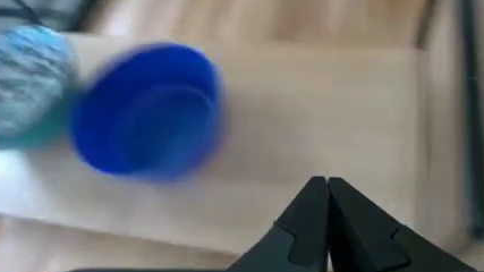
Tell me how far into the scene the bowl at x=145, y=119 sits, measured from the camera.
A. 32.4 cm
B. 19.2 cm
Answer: A.
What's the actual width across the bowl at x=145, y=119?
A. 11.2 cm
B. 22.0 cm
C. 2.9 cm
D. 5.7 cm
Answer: A.
